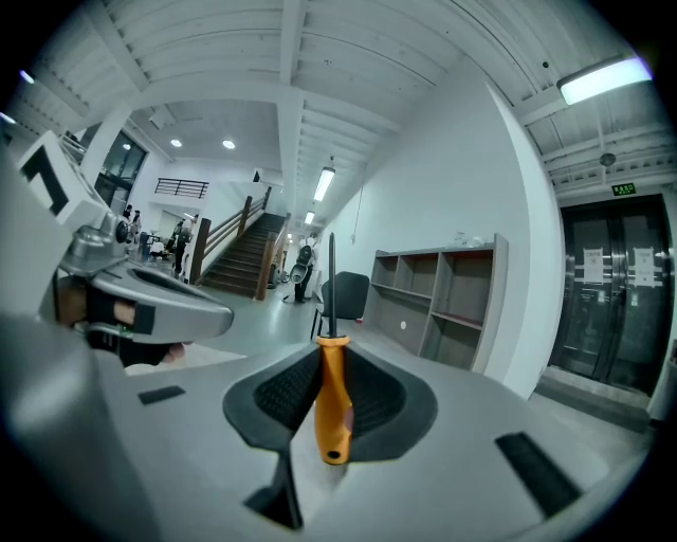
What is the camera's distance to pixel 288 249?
460.1 cm

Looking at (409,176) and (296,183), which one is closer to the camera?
(409,176)

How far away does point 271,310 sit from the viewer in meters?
2.339

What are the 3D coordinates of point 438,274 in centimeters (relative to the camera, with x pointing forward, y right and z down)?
(63.1, 44.3, 3.0)

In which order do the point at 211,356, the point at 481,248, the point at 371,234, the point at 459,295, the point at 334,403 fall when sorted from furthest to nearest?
1. the point at 371,234
2. the point at 211,356
3. the point at 459,295
4. the point at 481,248
5. the point at 334,403

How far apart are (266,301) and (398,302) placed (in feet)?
8.187

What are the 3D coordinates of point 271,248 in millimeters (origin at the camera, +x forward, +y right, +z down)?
(2780, -1204, -357)

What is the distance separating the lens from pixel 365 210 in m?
1.946

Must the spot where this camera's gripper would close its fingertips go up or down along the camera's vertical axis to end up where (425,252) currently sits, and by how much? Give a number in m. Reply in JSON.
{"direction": "up", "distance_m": 0.129}

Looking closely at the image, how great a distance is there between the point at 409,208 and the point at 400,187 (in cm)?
28.5

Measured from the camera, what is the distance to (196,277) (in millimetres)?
2469

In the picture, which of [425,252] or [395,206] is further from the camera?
[395,206]

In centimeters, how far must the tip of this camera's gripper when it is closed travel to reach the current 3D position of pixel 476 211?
86.5

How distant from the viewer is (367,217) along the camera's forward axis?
1841 millimetres

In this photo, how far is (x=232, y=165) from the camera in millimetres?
3869

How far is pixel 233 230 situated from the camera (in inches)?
142.63

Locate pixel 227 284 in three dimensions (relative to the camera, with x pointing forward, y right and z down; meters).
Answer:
(2.740, -2.120, 0.320)

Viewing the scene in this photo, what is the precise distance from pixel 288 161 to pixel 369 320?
2.659 meters

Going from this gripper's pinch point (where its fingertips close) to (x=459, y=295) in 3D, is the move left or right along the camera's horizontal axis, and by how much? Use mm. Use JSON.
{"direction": "right", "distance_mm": 560}

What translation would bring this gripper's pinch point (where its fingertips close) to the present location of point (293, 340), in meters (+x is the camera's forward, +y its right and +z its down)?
(1.457, -0.453, 0.711)

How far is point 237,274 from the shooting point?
9.826 ft

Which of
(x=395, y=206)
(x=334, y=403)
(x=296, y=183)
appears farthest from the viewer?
(x=296, y=183)

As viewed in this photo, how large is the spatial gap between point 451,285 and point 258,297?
9.654ft

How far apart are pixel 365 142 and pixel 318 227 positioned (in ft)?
10.131

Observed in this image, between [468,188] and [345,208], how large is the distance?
2.458 m

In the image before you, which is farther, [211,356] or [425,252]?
[211,356]

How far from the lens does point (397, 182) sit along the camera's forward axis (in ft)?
4.277
